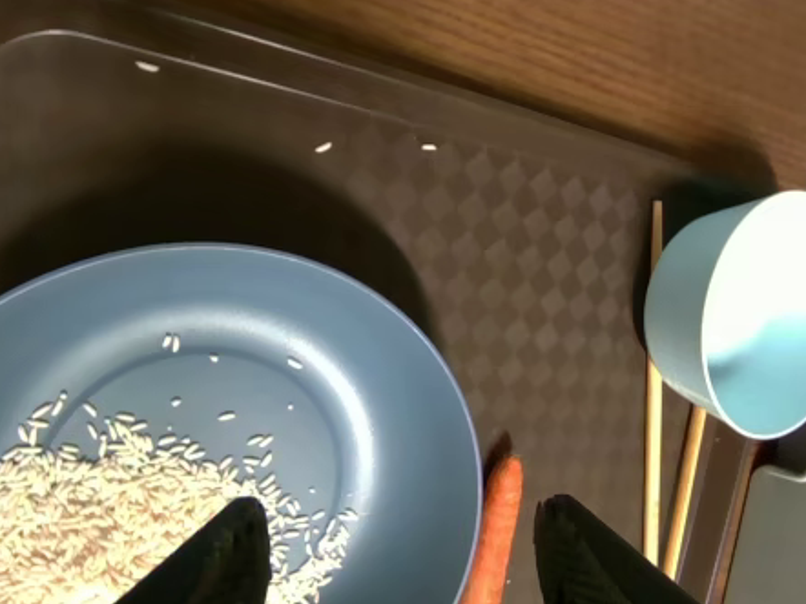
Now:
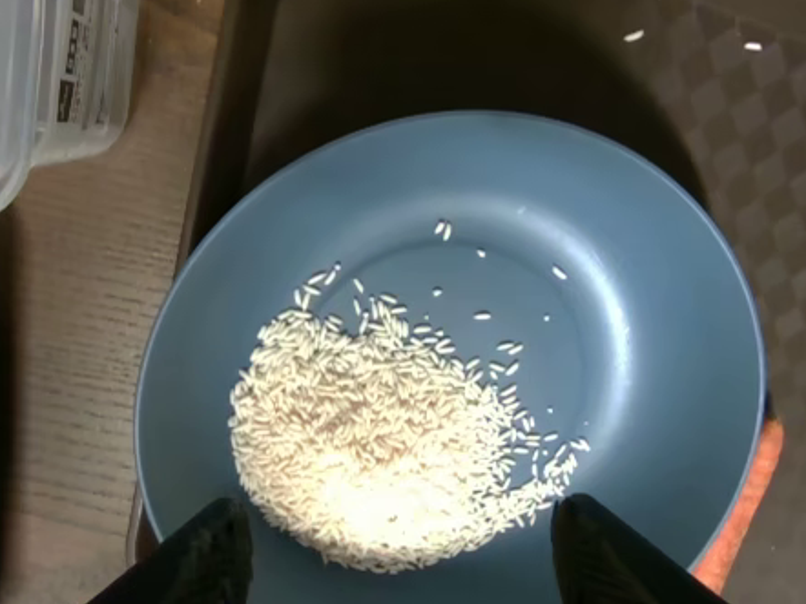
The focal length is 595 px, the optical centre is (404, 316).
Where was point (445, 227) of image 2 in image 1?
[173, 340]
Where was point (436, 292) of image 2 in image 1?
[175, 402]
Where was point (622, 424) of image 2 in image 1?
[380, 489]
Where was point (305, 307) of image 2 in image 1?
[33, 442]
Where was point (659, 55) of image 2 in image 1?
[350, 162]
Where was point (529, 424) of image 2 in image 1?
[295, 508]
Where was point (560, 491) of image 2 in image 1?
[339, 563]
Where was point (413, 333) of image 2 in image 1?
[157, 445]
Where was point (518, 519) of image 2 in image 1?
[303, 600]
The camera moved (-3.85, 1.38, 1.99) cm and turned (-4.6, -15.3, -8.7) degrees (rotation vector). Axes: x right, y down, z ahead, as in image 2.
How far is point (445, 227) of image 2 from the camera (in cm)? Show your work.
Match in image 1: (173, 340)
Lens distortion: small
Corrected for the turn = (173, 340) rotated by (4.6, 15.3, 8.7) degrees = (344, 271)
Shift in x = 344 - 445 = -101 px
Pixels from centre = 344 - 404 = -60 px
Depth = (focal length * move right - pixels from centre * move ahead) / shift = (595 * (-3.85) - (-60) * 1.99) / (-101) = (-2290.75 - (-119.4)) / (-101) = -2171.35 / (-101) = 21.5 cm
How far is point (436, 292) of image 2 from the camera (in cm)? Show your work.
Match in image 1: (175, 402)
Lens distortion: small
Corrected for the turn = (175, 402) rotated by (4.6, 15.3, 8.7) degrees = (338, 328)
Shift in x = 338 - 436 = -98 px
Pixels from centre = 338 - 404 = -66 px
Depth = (focal length * move right - pixels from centre * move ahead) / shift = (595 * (-3.85) - (-66) * 1.99) / (-98) = (-2290.75 - (-131.34)) / (-98) = -2159.41 / (-98) = 22.0 cm
